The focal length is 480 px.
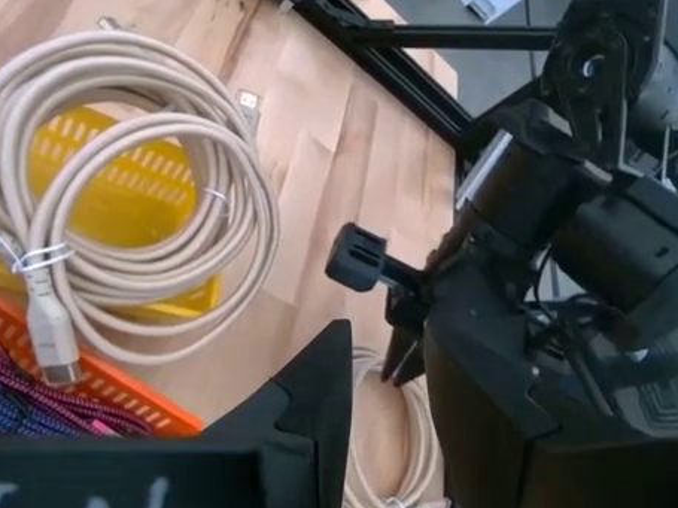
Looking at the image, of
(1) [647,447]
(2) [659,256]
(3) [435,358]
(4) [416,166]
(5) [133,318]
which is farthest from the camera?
(4) [416,166]

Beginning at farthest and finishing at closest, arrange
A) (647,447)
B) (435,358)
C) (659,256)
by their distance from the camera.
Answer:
(659,256) > (435,358) > (647,447)

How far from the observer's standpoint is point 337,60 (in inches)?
23.28

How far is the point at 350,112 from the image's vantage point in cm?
57.0

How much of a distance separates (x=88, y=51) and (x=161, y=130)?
0.052 m

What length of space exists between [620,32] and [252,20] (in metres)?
0.389

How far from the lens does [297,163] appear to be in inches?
18.85

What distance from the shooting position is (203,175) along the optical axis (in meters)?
0.296

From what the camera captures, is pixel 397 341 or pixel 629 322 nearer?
pixel 629 322

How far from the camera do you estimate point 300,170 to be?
478 mm

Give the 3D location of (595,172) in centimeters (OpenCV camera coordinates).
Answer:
(13.5, -4.3, 25.1)

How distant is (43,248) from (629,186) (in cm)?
28.8

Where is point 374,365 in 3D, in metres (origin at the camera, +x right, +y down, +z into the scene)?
(0.032, 0.101, 0.434)

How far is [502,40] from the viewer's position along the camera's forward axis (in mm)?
566

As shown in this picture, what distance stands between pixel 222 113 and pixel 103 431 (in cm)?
18.6

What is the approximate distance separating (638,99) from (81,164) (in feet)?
0.890

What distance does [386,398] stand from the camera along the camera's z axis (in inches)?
17.35

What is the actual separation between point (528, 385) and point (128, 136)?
0.739ft

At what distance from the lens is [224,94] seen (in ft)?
0.931

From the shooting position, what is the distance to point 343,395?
82mm

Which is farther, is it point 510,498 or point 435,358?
point 435,358

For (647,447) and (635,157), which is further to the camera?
(635,157)

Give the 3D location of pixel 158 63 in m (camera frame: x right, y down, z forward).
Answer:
(-0.096, -0.102, 0.259)
